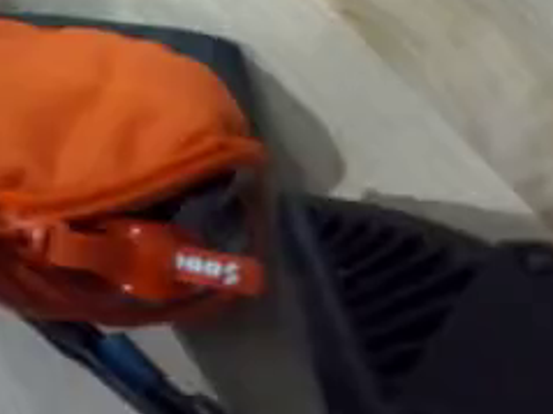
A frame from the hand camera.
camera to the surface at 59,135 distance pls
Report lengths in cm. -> 20.5cm.
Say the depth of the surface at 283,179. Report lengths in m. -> 0.256m.
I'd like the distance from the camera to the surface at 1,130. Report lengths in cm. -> 20.6cm.
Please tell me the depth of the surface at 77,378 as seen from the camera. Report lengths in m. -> 0.296m.
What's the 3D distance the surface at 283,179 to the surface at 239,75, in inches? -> 1.3in.
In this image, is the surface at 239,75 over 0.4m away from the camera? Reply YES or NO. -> NO.
